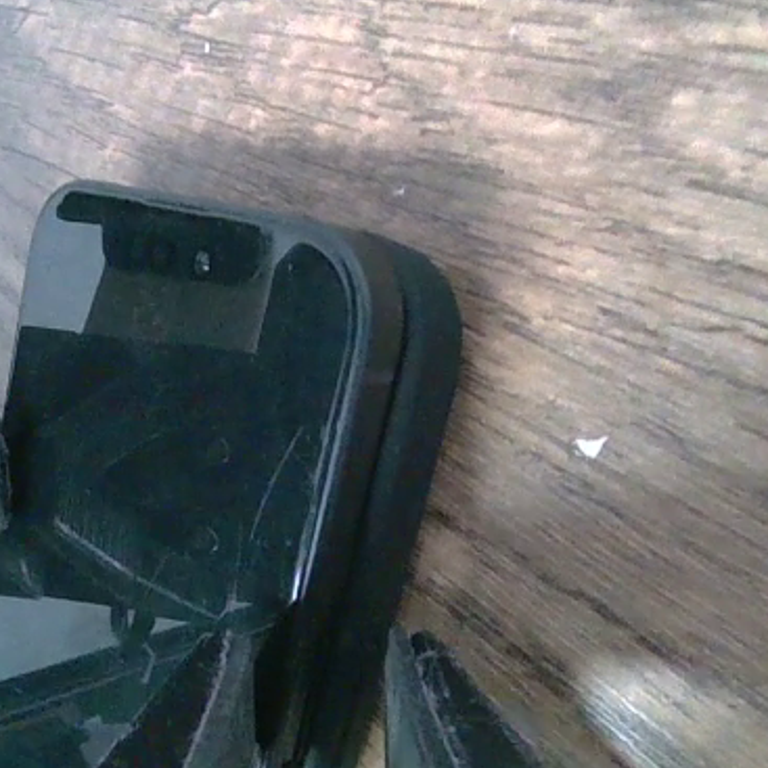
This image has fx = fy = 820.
Advance the TCP 3.9 cm along its approach direction: would it remain short of the phone at pixel [233, 381]? (yes/no)
=> no
What lateral offset do the fingertips have to make up to be aligned with the phone at pixel [233, 381]? No need to be exact.
=> left: 1 cm
How much do I need to move up or down, in my own frame, to center the gripper on the phone at pixel [233, 381]? No need to be exact.
=> up: 3 cm
